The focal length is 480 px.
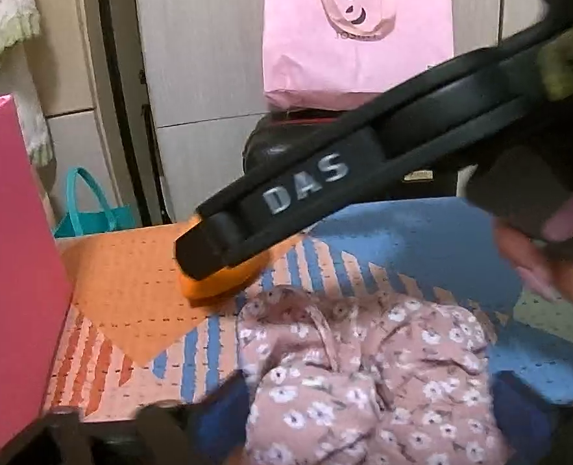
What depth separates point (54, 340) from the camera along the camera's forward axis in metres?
0.205

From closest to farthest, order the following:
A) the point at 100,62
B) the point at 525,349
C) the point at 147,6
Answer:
the point at 525,349 < the point at 147,6 < the point at 100,62

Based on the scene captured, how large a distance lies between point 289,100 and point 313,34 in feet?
0.382

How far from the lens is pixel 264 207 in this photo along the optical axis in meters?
0.132

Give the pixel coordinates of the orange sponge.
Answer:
[219, 287]

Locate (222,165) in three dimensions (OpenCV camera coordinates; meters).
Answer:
(-0.130, -0.136, 0.968)

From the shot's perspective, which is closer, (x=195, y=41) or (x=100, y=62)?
(x=195, y=41)

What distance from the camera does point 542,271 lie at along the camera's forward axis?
0.131 meters

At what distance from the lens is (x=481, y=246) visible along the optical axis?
243 millimetres

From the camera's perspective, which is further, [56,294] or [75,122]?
[75,122]

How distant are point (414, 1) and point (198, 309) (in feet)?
2.235

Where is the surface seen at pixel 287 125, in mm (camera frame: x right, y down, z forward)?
(-1, -175, 784)

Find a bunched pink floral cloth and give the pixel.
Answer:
(365, 384)

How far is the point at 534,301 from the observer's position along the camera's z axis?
7.90 inches

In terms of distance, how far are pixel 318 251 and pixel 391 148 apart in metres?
0.141

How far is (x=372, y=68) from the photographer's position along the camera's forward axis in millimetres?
731

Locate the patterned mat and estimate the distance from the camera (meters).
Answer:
[124, 294], 0.237 meters

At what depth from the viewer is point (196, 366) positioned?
0.192m

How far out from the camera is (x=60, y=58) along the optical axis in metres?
0.949

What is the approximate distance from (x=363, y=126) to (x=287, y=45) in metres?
0.677
